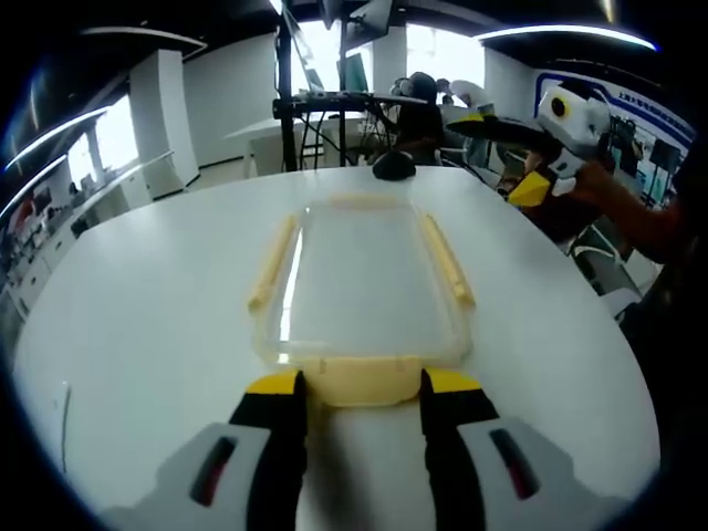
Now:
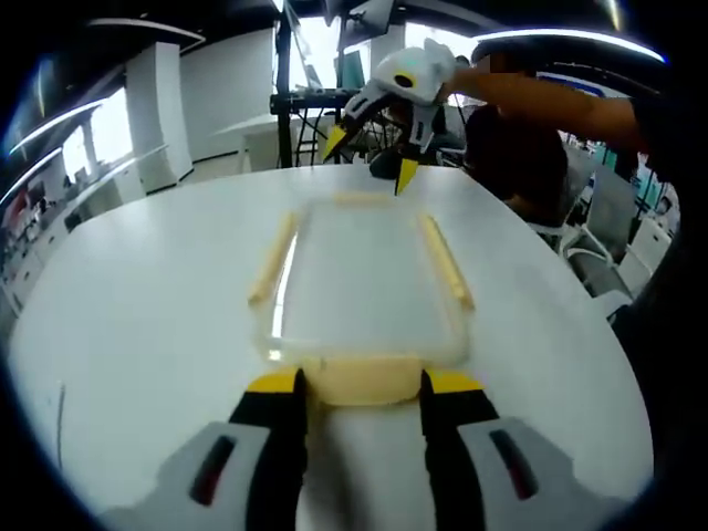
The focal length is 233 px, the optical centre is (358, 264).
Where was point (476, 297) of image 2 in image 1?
[476, 294]
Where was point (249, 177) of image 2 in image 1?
[252, 181]
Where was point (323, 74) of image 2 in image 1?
[326, 77]
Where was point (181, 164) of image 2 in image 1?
[188, 169]
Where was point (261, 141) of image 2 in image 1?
[266, 145]
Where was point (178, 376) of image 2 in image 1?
[182, 377]
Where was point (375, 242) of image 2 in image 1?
[376, 243]
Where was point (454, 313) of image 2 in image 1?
[454, 312]
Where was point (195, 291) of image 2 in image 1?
[199, 295]
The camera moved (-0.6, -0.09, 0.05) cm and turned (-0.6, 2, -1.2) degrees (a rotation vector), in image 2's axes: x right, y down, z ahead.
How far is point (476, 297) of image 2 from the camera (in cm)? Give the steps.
Same point in image 1: (476, 294)
Lens distortion: too large to triangulate
Depth by eye ≈ 16.8 cm
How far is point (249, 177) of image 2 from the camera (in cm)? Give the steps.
Same point in image 1: (252, 181)
Lens distortion: too large to triangulate
Depth by eye ≈ 37.2 cm
